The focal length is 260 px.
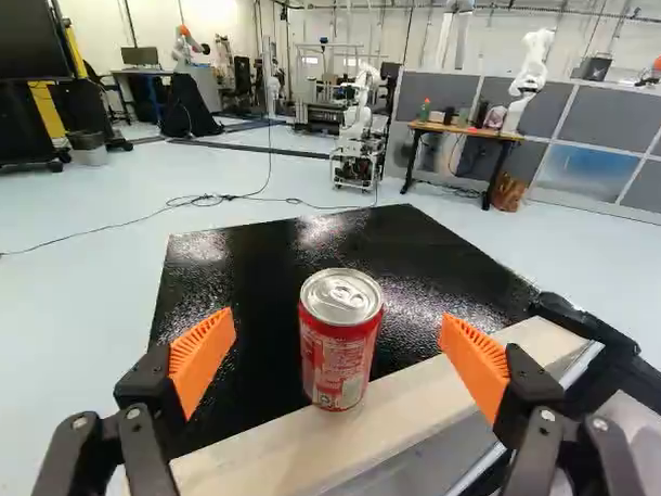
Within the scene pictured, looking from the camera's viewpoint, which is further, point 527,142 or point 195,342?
point 527,142

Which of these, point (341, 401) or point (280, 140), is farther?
point (280, 140)

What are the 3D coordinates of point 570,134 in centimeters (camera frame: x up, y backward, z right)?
(120.6, -267.6, 254.4)

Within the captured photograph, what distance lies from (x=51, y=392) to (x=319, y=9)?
828.0cm

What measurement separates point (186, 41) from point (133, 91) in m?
2.247

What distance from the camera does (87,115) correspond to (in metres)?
3.306

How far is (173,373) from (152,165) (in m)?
4.055

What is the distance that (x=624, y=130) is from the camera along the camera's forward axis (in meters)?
2.473

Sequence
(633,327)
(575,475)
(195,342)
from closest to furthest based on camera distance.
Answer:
(575,475), (195,342), (633,327)

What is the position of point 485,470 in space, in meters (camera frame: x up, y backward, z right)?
(-0.398, -0.427, 0.278)

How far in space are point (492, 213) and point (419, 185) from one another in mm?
989

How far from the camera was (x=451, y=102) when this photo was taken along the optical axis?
9.537ft

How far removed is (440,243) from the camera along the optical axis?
44.1cm

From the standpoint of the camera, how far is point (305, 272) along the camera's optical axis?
36.9cm

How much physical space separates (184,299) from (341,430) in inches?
9.29

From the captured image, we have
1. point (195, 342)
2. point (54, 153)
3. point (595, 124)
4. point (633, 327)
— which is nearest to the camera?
point (195, 342)

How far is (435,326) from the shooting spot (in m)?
0.288

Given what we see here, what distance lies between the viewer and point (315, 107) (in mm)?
5781

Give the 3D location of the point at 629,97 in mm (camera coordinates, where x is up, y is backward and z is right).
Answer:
(1462, -2359, 2882)

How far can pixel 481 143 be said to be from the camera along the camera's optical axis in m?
3.042

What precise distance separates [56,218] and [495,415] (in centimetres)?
300.1

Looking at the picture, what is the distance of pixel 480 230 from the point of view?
2.339 metres

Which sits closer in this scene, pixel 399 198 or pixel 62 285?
pixel 62 285
